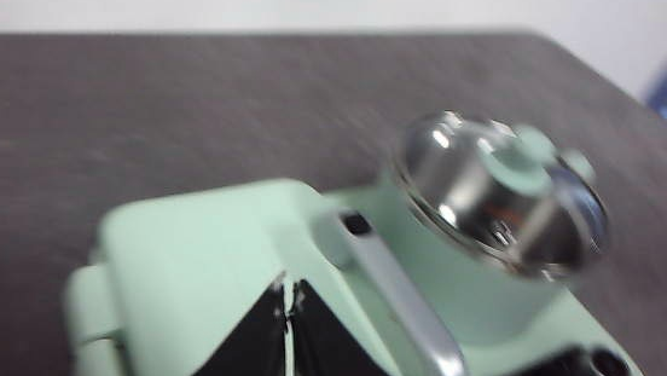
(1) If someone pokes the right side of the chrome handle from the camera's perspective, does it slide farther or closer with respect to the lid?
Solution: farther
(2) Picture this frame reflected across its horizontal center line. On which side of the lid, left or right, does the chrome handle land?
Solution: left
